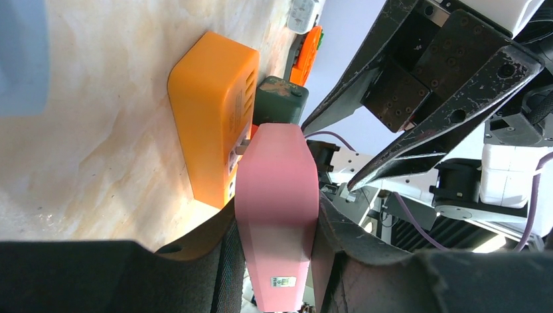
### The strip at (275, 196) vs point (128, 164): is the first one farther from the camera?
no

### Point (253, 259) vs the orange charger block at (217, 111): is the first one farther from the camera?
no

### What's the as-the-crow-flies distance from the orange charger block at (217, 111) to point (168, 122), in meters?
roughly 0.034 m

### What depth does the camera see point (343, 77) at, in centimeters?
roughly 20.7 cm

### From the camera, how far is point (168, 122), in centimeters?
roughly 16.3 cm

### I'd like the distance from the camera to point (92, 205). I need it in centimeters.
roughly 12.5 cm

